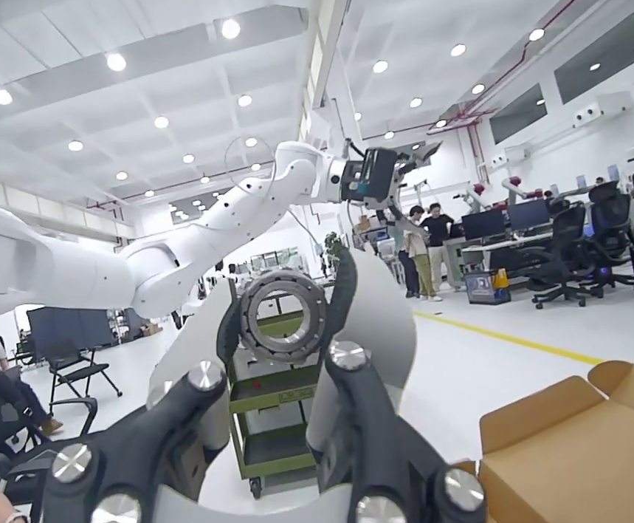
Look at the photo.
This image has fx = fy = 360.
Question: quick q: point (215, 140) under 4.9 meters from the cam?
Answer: no

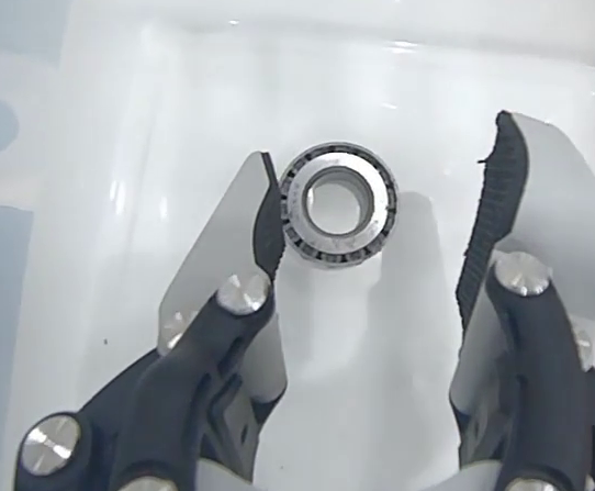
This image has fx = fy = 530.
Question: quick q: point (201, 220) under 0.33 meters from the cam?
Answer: yes

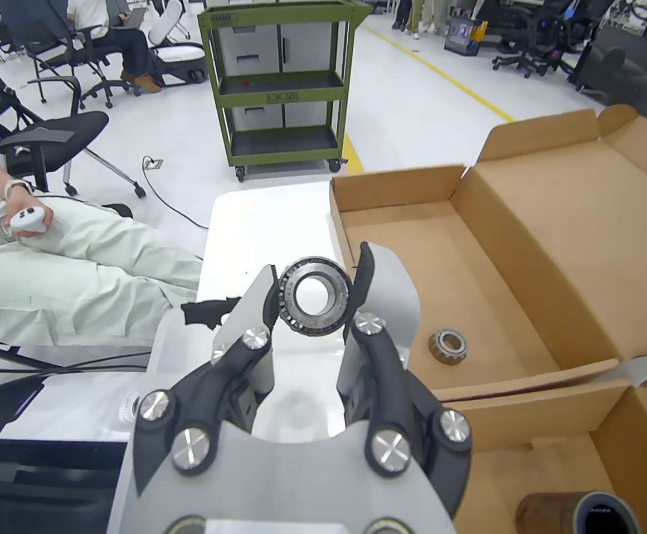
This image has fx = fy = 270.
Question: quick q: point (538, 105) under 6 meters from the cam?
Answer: yes

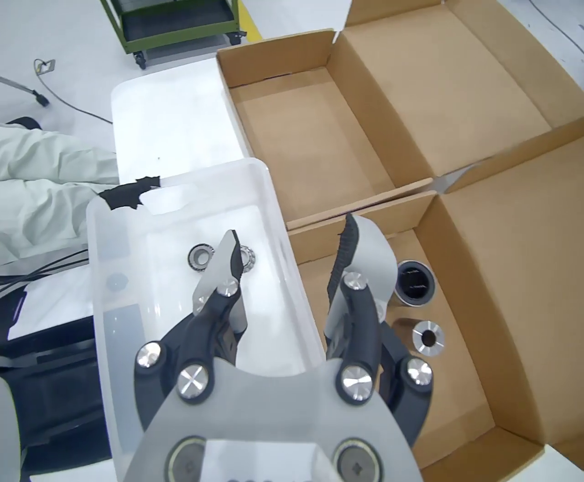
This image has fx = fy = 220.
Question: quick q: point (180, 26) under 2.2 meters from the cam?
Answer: yes

